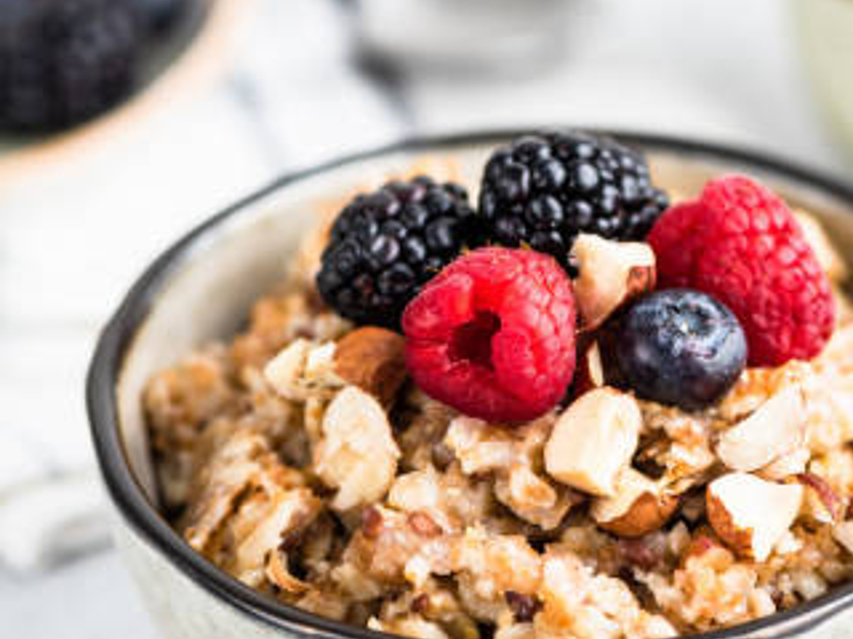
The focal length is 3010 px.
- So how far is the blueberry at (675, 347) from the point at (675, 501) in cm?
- 2.1 cm
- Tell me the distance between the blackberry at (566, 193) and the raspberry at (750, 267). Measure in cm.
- 2.6 cm
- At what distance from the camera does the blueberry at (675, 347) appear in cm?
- 38.5 cm
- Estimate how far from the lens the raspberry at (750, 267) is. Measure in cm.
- 39.5 cm
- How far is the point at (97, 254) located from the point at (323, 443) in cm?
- 16.2 cm
